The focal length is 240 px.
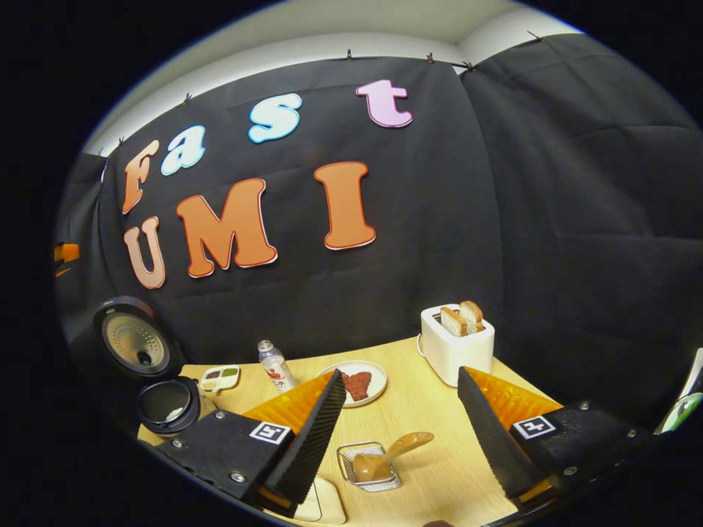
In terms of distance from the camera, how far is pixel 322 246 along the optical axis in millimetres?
719

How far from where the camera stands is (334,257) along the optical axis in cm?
72.7

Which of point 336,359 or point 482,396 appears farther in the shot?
point 336,359

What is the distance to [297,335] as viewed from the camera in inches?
30.35

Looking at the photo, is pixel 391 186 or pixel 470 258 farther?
pixel 470 258

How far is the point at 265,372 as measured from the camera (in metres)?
0.684

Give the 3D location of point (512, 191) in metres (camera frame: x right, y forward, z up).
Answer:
(0.547, 0.647, 0.295)

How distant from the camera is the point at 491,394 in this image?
0.286 ft

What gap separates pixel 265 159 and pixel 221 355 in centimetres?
82.1

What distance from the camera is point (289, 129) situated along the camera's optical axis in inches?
25.17

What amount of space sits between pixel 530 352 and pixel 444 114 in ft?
3.523

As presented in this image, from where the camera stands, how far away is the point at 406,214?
2.353ft

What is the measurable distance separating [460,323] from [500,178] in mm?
647

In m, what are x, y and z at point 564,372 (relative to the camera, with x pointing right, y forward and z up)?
(0.698, 0.466, -0.433)

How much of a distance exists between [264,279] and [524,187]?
3.036 ft

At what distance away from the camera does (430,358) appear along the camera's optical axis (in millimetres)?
538

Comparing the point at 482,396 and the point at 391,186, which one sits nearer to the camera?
the point at 482,396

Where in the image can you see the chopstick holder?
(389, 483)
